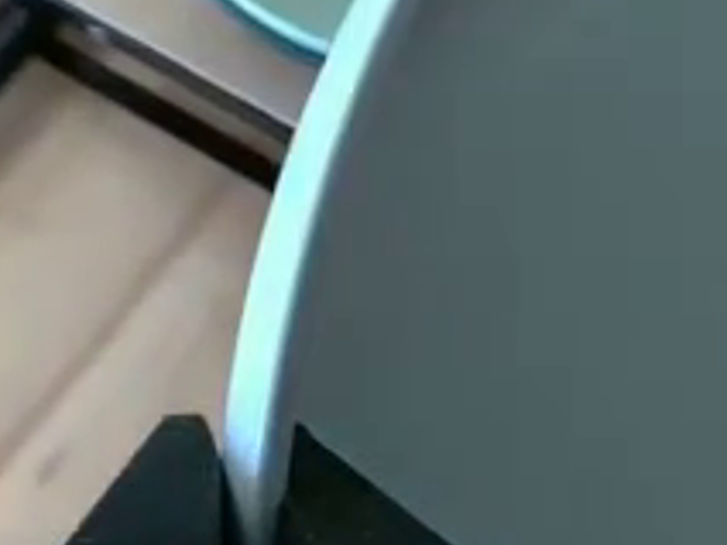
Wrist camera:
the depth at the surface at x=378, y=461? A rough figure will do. 11 centimeters
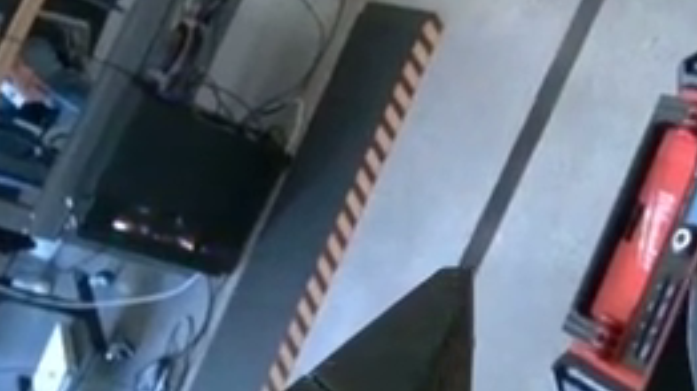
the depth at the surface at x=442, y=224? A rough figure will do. 216 centimeters
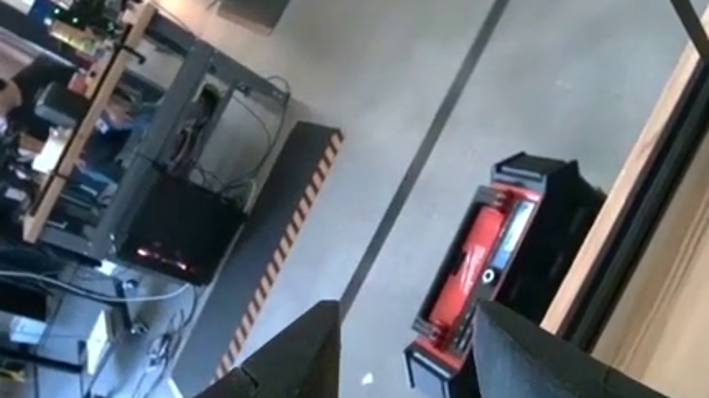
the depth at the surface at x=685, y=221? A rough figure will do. 35 centimeters
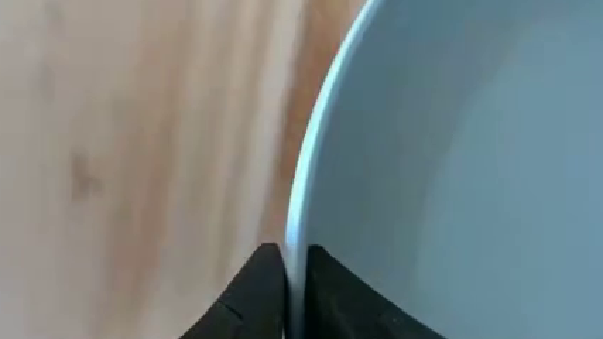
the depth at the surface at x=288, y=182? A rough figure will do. 13 centimeters
